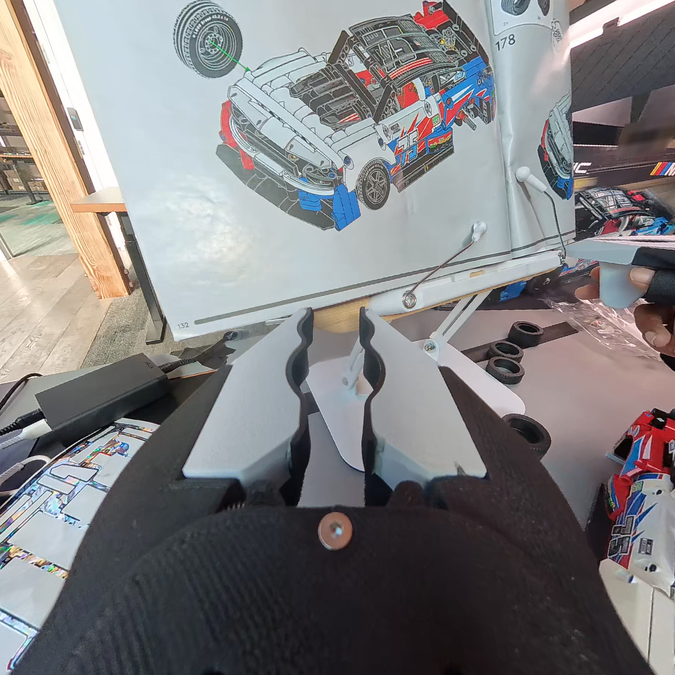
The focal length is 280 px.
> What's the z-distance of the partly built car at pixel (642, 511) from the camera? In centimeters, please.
19.3
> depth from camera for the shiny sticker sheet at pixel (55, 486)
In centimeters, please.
23.3
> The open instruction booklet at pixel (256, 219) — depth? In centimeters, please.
13.7
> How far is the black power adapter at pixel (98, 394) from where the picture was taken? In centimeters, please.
28.9
